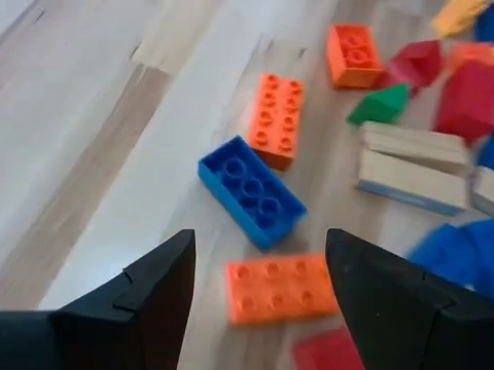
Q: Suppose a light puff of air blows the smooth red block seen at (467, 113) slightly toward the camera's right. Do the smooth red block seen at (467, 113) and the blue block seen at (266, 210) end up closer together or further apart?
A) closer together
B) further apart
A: B
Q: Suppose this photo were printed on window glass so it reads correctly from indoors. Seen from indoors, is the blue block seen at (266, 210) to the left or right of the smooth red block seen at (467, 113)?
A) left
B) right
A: A
